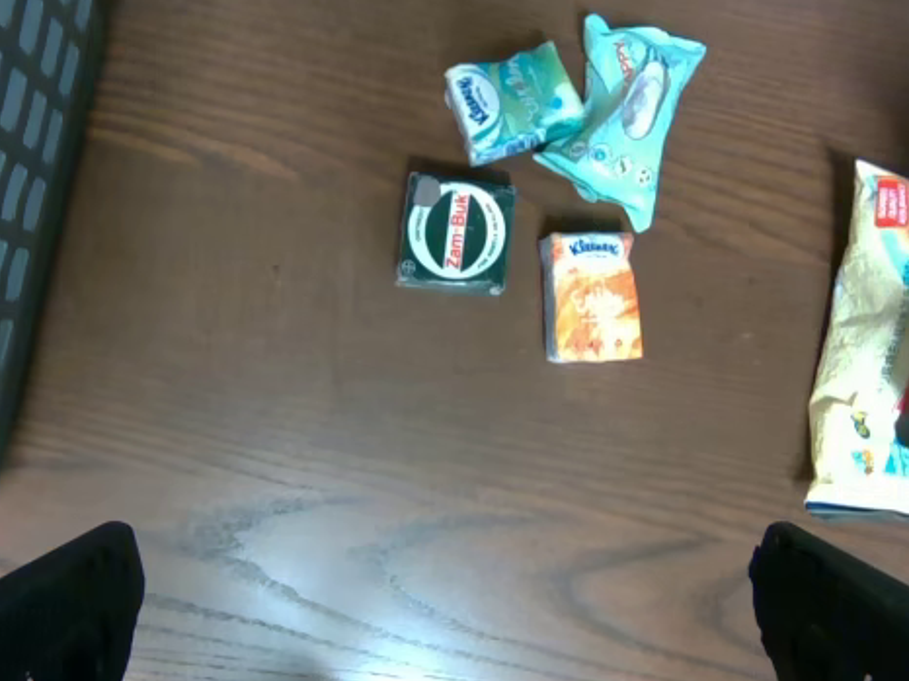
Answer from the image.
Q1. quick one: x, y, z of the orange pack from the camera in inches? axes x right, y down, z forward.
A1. (3.3, -1.1, 14.0)

